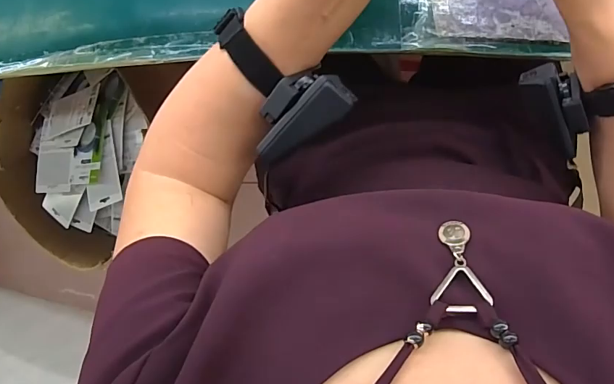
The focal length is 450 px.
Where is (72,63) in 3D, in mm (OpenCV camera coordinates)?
(-253, -125, 410)

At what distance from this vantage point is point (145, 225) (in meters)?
0.290

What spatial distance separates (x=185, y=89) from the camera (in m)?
0.308

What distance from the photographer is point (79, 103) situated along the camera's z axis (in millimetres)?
866

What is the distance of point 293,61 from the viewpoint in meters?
0.287

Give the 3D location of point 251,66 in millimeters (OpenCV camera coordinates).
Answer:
(-39, -83, 288)

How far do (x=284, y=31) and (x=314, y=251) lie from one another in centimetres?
13.8

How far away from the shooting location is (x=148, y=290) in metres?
0.239

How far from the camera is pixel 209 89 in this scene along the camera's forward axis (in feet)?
0.970

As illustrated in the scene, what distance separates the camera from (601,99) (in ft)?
0.813

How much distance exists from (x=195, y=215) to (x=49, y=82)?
863 millimetres

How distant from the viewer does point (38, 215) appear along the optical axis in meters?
0.928

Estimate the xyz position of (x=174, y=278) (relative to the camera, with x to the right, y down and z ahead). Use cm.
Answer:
(-7.7, 5.0, 24.5)

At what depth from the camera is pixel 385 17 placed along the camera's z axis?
337 millimetres
